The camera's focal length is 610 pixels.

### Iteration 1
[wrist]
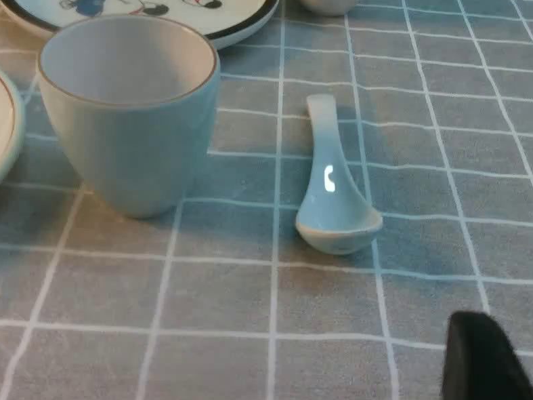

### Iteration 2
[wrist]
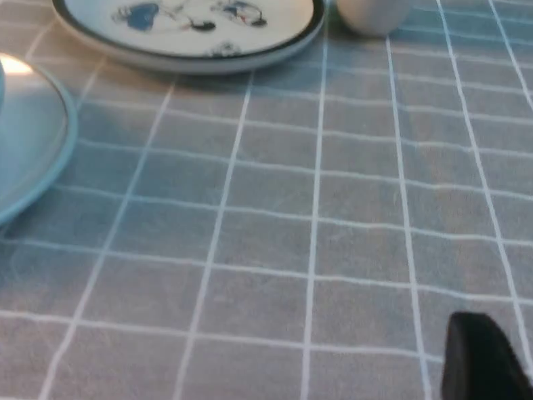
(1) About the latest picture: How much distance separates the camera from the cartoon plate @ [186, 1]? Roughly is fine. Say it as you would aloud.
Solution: four hundred seventy-eight millimetres
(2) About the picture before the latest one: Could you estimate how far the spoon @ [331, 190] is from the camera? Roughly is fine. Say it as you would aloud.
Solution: three hundred fifteen millimetres
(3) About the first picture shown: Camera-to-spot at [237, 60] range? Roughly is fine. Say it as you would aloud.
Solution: four hundred thirteen millimetres
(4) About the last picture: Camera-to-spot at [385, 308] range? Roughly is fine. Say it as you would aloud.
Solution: two hundred seventy-eight millimetres
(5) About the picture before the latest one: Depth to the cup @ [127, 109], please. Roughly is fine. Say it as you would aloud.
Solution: two hundred forty-two millimetres
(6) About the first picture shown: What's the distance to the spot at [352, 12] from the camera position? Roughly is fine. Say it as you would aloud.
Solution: four hundred sixty-nine millimetres
